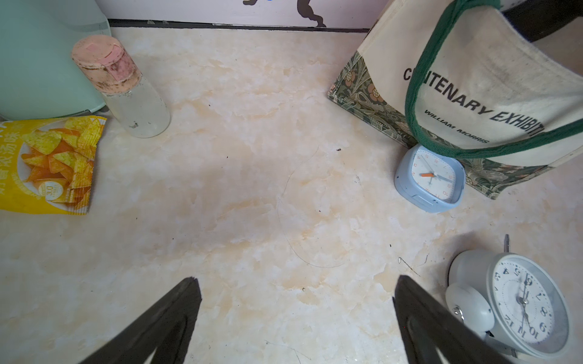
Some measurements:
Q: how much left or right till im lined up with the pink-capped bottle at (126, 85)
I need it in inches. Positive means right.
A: -7.6
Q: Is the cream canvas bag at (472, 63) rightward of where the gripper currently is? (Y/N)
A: Y.
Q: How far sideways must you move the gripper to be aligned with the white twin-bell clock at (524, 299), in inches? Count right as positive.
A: 11.1
